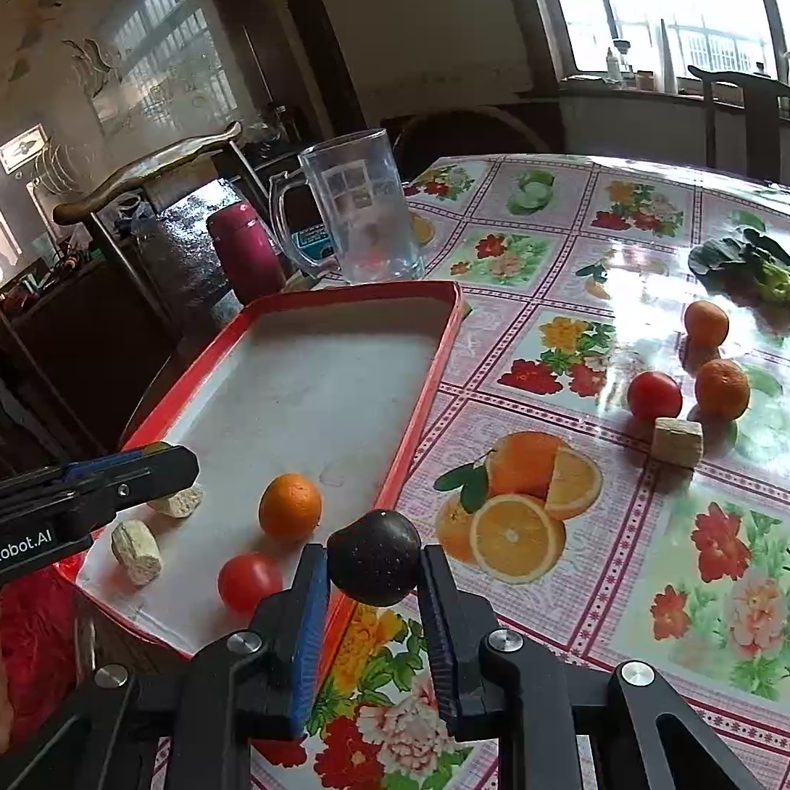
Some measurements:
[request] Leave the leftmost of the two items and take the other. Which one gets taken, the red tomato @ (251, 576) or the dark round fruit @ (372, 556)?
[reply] the dark round fruit
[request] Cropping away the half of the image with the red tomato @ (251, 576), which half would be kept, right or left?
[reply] right
